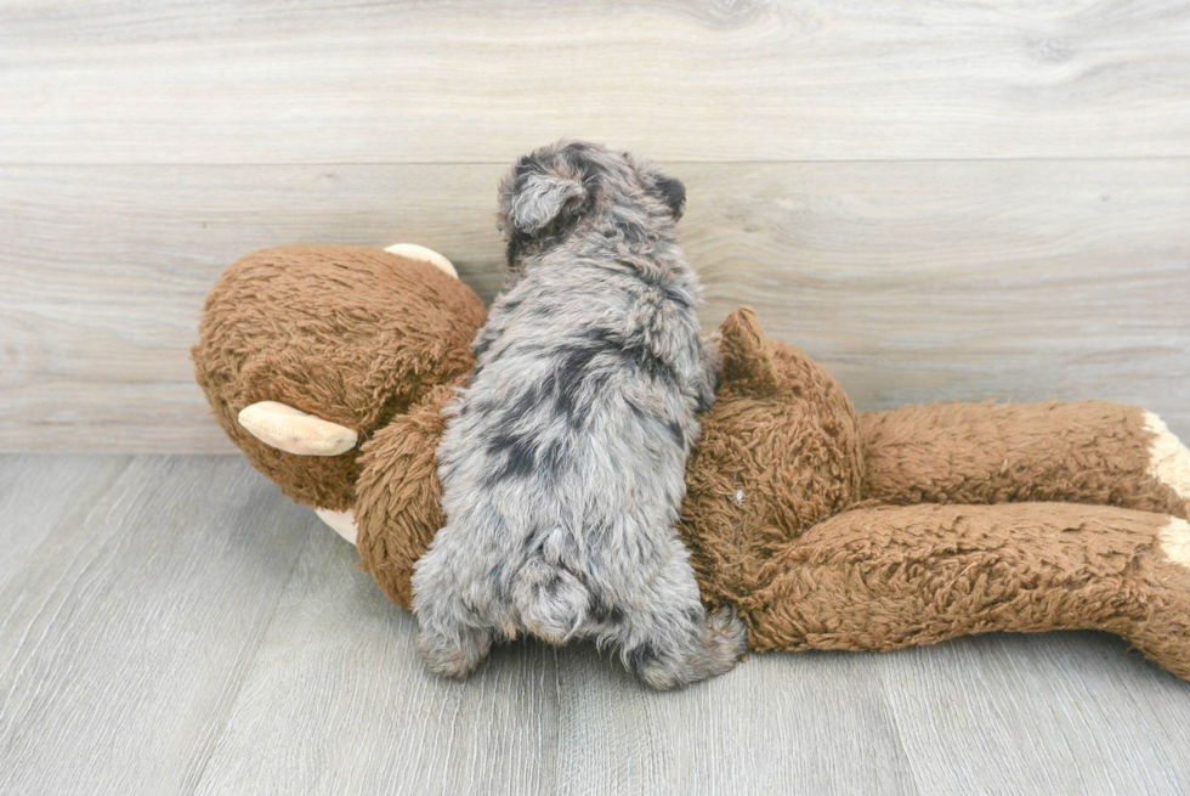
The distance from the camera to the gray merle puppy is 57 cm.
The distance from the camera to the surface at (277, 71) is 71 cm.
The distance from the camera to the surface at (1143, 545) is 61 cm.
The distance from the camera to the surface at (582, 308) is 60 cm.
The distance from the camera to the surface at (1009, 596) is 60 cm.
